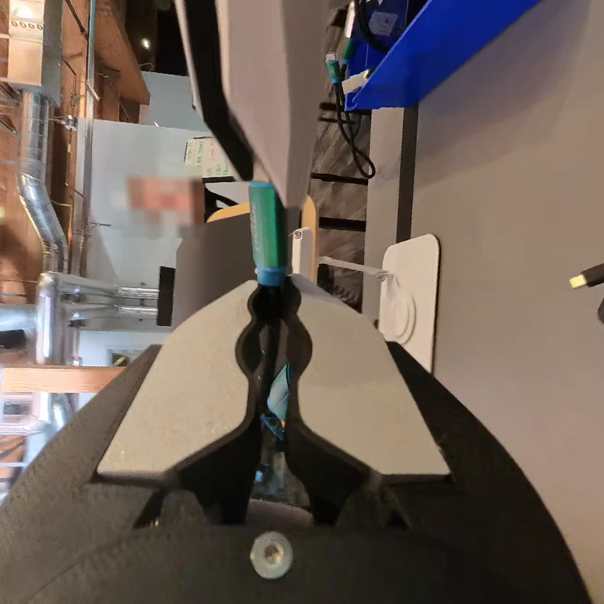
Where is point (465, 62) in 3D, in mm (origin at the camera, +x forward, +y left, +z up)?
(438, -188, 280)

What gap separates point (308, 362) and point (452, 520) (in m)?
0.044

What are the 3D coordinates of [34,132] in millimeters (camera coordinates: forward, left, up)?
(2810, 2280, 1426)

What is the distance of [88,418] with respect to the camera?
69 millimetres

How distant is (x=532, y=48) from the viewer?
344 millimetres

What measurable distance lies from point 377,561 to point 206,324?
7.0 cm

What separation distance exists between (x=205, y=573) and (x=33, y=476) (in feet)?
0.124

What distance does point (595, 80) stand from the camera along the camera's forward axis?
0.285 metres

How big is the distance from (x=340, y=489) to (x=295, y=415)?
16 mm

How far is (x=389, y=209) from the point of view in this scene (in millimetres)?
623

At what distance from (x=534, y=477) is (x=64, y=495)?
36.5 centimetres

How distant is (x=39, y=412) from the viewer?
2656 mm

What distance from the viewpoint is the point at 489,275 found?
376 mm

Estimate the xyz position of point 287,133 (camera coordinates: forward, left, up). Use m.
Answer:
(0.072, 0.004, 0.034)

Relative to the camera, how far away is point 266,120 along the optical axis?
0.071m

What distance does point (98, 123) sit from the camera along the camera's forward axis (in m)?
4.411

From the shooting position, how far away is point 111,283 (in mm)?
4380
